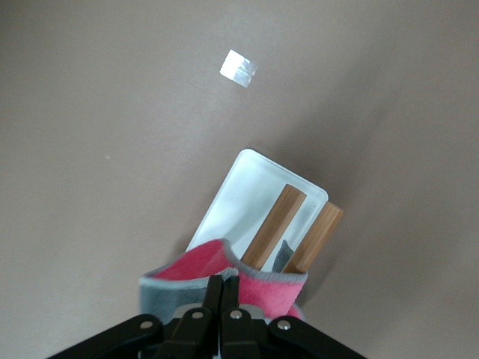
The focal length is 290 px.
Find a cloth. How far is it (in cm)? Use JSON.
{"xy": [177, 284], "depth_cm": 16.8}
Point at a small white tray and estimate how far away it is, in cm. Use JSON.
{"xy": [251, 187], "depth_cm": 30.5}
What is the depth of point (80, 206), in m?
0.312
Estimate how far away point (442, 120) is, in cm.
29.6
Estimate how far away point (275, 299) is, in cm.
18.1
